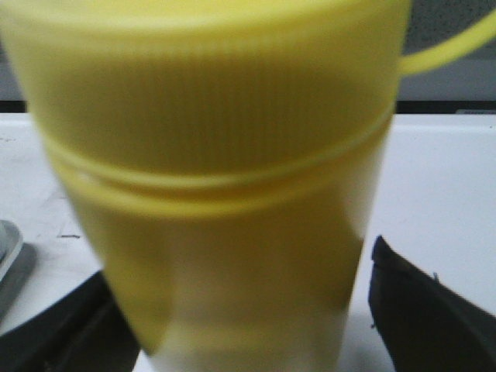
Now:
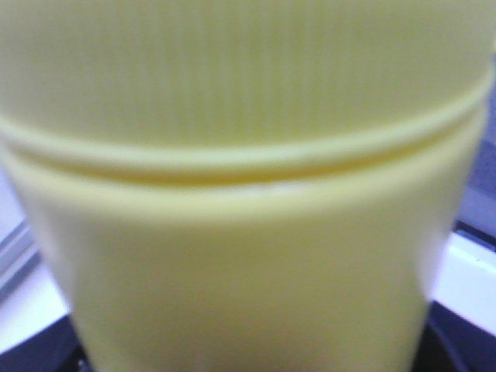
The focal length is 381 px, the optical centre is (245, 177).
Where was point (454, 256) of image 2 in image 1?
[465, 134]
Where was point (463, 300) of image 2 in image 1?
[494, 170]
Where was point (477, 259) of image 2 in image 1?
[491, 128]
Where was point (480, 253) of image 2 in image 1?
[493, 122]
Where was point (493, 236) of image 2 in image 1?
out of view
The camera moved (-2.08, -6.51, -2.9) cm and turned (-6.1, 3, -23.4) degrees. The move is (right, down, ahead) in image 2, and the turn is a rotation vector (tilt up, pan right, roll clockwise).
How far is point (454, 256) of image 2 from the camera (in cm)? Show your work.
Match in image 1: (465, 134)
Lens distortion: small
Corrected for the turn = (465, 134) rotated by (6.1, -3, 23.4) degrees = (448, 181)
Parallax in y = 181 - 256 = -75 px
Pixels from centre = 181 - 177 = 4 px
Depth = (focal length * move down - pixels from centre * move ahead) / parallax = (381 * (-6.51) - 4 * (-2.9)) / (-75) = (-2480.31 - (-11.6)) / (-75) = -2468.71 / (-75) = 32.9 cm
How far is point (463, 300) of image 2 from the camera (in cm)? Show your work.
Match in image 1: (494, 170)
Lens distortion: small
Corrected for the turn = (494, 170) rotated by (6.1, -3, 23.4) degrees = (457, 223)
Parallax in y = 223 - 300 = -77 px
Pixels from centre = 223 - 177 = 46 px
Depth = (focal length * move down - pixels from centre * move ahead) / parallax = (381 * (-6.51) - 46 * (-2.9)) / (-77) = (-2480.31 - (-133.4)) / (-77) = -2346.91 / (-77) = 30.5 cm
